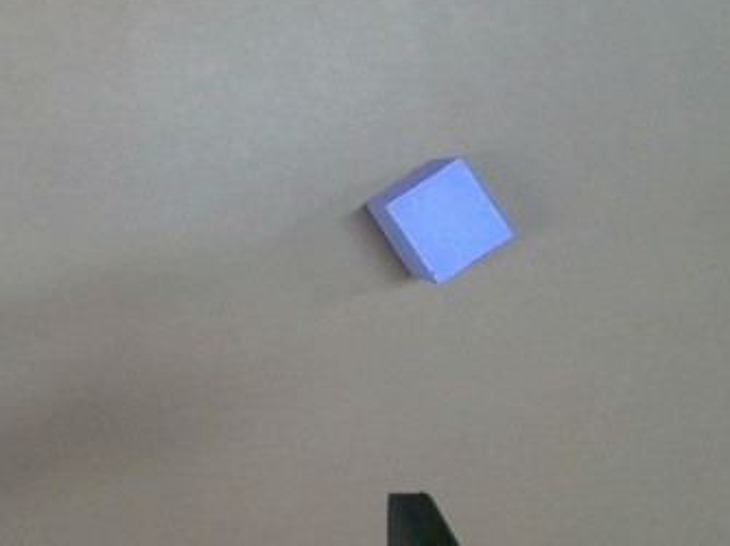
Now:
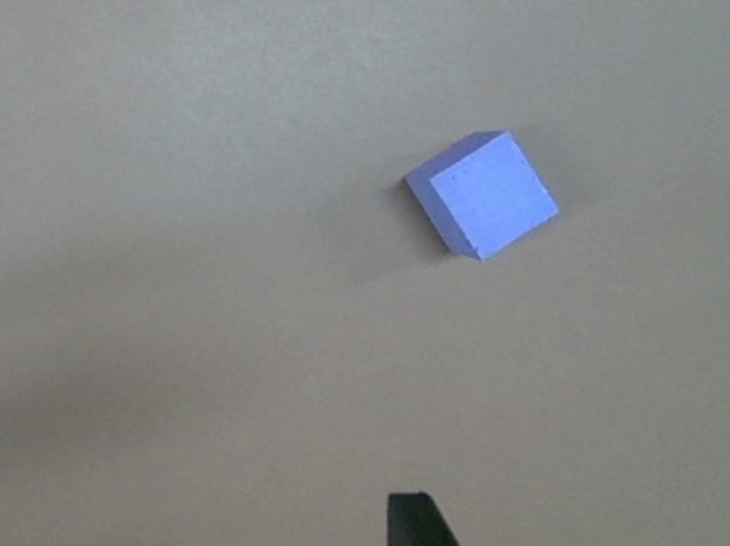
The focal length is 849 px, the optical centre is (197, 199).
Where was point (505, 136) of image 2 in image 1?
[458, 163]
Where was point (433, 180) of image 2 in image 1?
[389, 206]
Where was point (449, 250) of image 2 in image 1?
[409, 274]
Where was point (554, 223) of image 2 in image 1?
[508, 247]
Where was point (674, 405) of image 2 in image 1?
[635, 424]
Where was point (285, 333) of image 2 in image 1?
[251, 357]
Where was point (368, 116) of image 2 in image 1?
[328, 145]
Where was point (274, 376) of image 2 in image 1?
[241, 400]
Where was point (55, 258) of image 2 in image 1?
[26, 286]
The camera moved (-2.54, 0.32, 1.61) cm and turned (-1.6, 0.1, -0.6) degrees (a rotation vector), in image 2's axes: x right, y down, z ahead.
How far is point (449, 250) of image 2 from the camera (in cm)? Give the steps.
Match in image 1: (409, 274)
Lens distortion: small
With the camera's turn undone = (409, 274) rotated by (1.6, -0.1, 0.6) degrees = (406, 252)
Shift in x = 406 - 449 = -43 px
Pixels from centre = 406 - 197 = 209 px
Depth = (focal length · move right - pixels from centre · move ahead) / shift = (849 · (-2.54) - 209 · 1.61) / (-43) = (-2156.46 - 336.49) / (-43) = -2492.95 / (-43) = 58.0 cm
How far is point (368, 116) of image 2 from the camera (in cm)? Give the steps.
Match in image 1: (328, 145)
Lens distortion: small
With the camera's turn undone = (328, 145) rotated by (1.6, -0.1, 0.6) degrees = (327, 123)
Shift in x = 327 - 368 = -41 px
Pixels from centre = 327 - 197 = 130 px
Depth = (focal length · move right - pixels from centre · move ahead) / shift = (849 · (-2.54) - 130 · 1.61) / (-41) = (-2156.46 - 209.3) / (-41) = -2365.76 / (-41) = 57.7 cm
